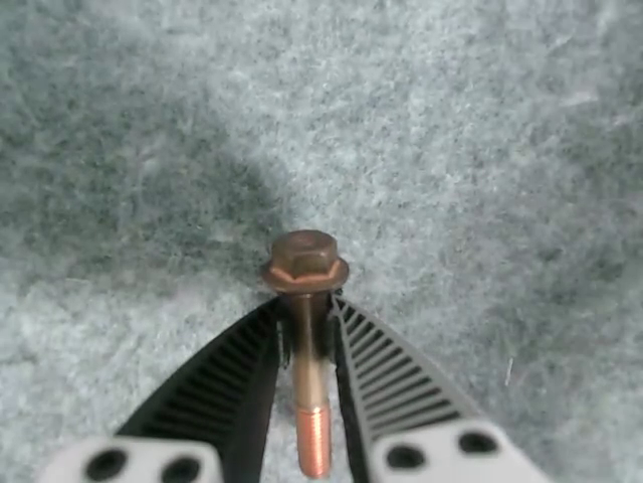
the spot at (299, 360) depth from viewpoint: 122 mm.
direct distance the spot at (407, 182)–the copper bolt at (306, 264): 47 mm.
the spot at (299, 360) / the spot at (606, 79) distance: 127 mm.
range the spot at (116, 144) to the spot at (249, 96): 40 mm.
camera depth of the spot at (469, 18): 135 mm.
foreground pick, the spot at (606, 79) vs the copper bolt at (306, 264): The copper bolt at (306, 264).
